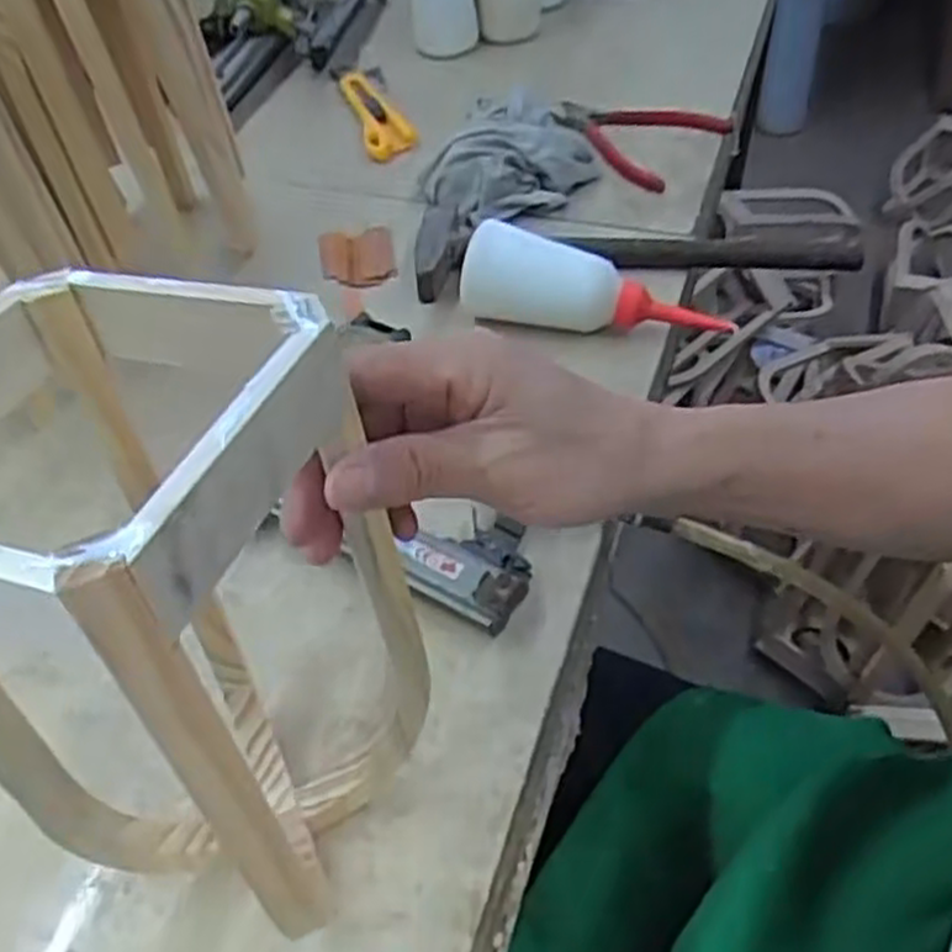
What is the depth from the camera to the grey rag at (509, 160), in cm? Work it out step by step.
Edge pixels: (550, 107), (461, 225)
Physical size across the view ~ 11.7 cm
Size in pixels = sqrt((550 - 461)**2 + (225 - 107)**2) = 148 px
Focal length ~ 930 px
Depth = focal length * physical size / size in pixels = 930 * 11.7 / 148 = 73.5 cm
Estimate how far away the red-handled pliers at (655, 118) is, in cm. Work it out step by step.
Edge pixels: (554, 117), (734, 130)
Physical size across the view ~ 14.8 cm
Size in pixels = sqrt((734 - 554)**2 + (130 - 117)**2) = 180 px
Depth = focal length * physical size / size in pixels = 930 * 14.8 / 180 = 76.5 cm
